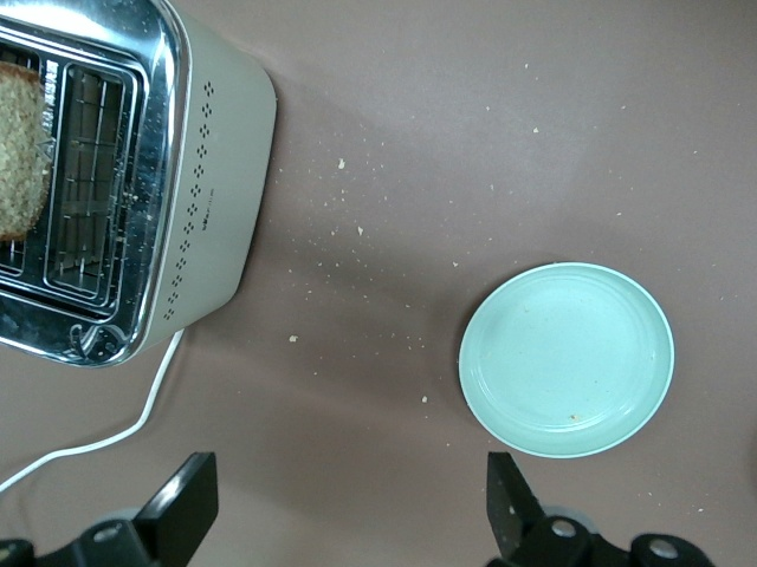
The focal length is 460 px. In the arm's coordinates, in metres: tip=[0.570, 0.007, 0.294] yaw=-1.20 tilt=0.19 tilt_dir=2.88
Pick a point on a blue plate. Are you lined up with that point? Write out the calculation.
Blue plate: pixel (565, 351)
Spot straight below the gripper: (406, 277)
Offset right in the image: about 0.157 m
Offset up in the image: about -0.072 m
Image right, in the arm's axes = (cos(yaw), sin(yaw)) = (cos(-1.20), sin(-1.20)) = (0.362, -0.932)
Image up, in the arm's axes = (-sin(yaw), cos(yaw)) = (0.932, 0.362)
Move = offset right * image right + offset up * image up = 0.157 * (0.362, -0.932) + (-0.072) * (0.932, 0.362) = (-0.010, -0.172) m
Goal = tip + move = (0.570, 0.007) + (-0.010, -0.172) = (0.560, -0.165) m
Length of the move = sqrt((-0.010)^2 + (-0.172)^2) = 0.172 m
Lined up (within 0.02 m)? 0.172 >= 0.02, so no
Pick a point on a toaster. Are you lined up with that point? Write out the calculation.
Toaster: pixel (159, 118)
Spot straight below the gripper: (406, 277)
Offset right in the image: about -0.130 m
Offset up in the image: about 0.134 m
Image right, in the arm's axes = (cos(yaw), sin(yaw)) = (cos(-1.20), sin(-1.20)) = (0.362, -0.932)
Image up, in the arm's axes = (-sin(yaw), cos(yaw)) = (0.932, 0.362)
Move = offset right * image right + offset up * image up = -0.130 * (0.362, -0.932) + 0.134 * (0.932, 0.362) = (0.078, 0.170) m
Goal = tip + move = (0.570, 0.007) + (0.078, 0.170) = (0.648, 0.177) m
Length of the move = sqrt(0.078^2 + 0.170^2) = 0.187 m
Lined up (within 0.02 m)? 0.187 >= 0.02, so no
